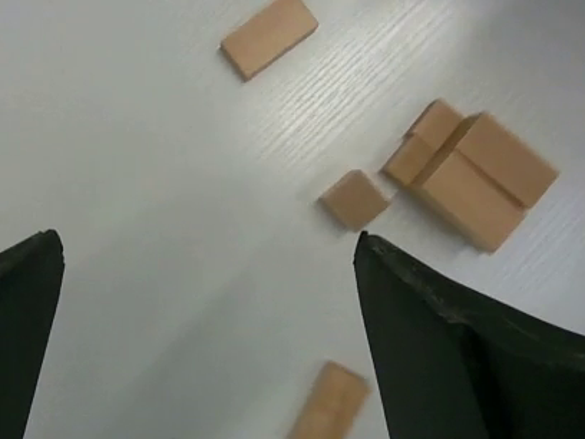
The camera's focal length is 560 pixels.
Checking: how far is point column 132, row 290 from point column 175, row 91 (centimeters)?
Around 11.7 cm, point to point.
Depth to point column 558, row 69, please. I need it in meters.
It's about 0.330 m away.
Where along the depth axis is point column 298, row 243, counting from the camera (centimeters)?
Looks like 32.4 cm.
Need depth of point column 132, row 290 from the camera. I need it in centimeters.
Roughly 31.8 cm from the viewpoint.
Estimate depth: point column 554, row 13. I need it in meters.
Approximately 0.328 m.
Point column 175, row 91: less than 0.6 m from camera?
yes
